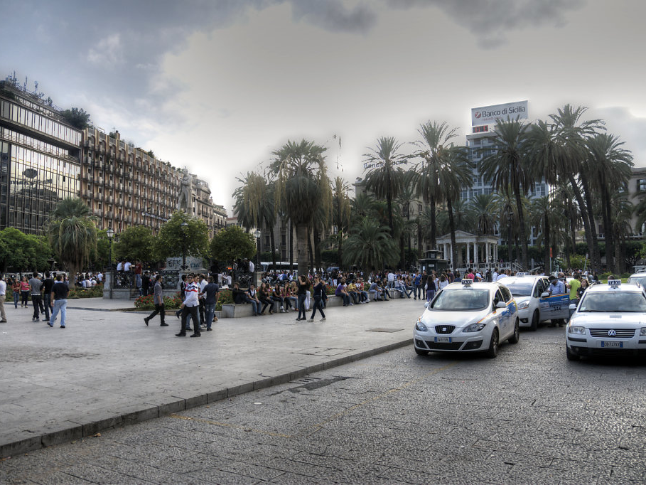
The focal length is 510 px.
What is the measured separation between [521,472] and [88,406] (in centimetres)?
516

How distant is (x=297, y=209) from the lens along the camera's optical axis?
30.9m

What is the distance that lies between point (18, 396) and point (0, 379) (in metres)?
1.45

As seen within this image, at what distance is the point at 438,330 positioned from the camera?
34.8 feet

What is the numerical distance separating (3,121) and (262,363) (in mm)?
69769

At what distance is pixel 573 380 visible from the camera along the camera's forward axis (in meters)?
8.30

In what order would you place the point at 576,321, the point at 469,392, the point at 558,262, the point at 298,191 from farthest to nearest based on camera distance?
the point at 558,262, the point at 298,191, the point at 576,321, the point at 469,392

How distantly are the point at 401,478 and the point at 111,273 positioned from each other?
29.9m

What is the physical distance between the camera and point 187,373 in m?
8.75

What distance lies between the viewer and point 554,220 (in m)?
56.8

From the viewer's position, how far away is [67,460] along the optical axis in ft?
16.4

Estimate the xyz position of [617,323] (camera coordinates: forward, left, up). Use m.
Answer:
(9.56, -5.41, -1.48)

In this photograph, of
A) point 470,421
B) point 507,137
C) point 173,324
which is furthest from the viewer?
point 507,137

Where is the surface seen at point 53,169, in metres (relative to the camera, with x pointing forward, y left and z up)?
(76.60, 40.84, 11.04)

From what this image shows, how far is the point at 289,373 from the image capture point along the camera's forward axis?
8808 millimetres

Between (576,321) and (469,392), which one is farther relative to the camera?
(576,321)

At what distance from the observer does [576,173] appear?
42.0 metres

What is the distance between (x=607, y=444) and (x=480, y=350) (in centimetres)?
526

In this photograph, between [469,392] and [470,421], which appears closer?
[470,421]

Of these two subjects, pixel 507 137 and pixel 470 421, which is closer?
pixel 470 421

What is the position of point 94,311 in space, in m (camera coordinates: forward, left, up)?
(22.54, 10.16, -3.05)

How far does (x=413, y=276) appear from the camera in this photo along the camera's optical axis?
37.7 metres

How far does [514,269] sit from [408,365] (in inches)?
1517
